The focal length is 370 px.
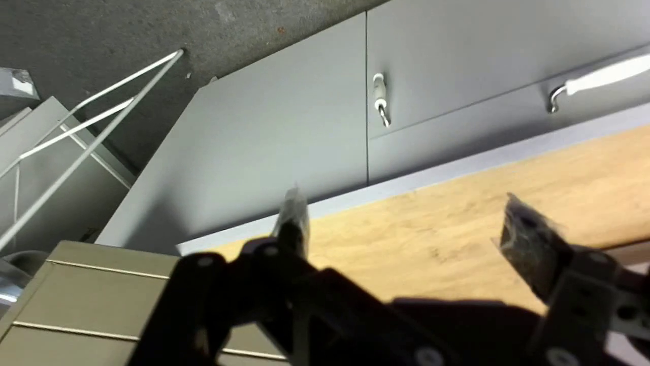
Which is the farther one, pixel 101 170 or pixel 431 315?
pixel 101 170

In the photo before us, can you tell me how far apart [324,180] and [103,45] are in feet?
3.756

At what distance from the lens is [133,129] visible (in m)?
1.454

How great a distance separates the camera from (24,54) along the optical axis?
129.8cm

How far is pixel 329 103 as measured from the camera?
26.29 inches

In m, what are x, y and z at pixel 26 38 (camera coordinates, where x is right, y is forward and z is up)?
(-1.017, 1.260, 0.491)

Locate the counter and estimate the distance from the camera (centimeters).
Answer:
(446,223), 44.8 centimeters

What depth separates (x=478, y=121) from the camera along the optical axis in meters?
0.480

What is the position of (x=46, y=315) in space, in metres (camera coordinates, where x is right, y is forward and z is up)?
(-0.357, 0.473, -0.167)

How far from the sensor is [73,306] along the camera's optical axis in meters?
0.486

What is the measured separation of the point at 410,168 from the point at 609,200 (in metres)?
0.222

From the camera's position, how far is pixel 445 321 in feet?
0.297

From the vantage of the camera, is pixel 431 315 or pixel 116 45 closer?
pixel 431 315

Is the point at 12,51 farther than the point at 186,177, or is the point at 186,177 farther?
the point at 12,51

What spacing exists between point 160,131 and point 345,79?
100.0 cm

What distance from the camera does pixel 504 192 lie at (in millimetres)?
422

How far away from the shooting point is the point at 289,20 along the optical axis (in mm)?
1136

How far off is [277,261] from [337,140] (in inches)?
18.41
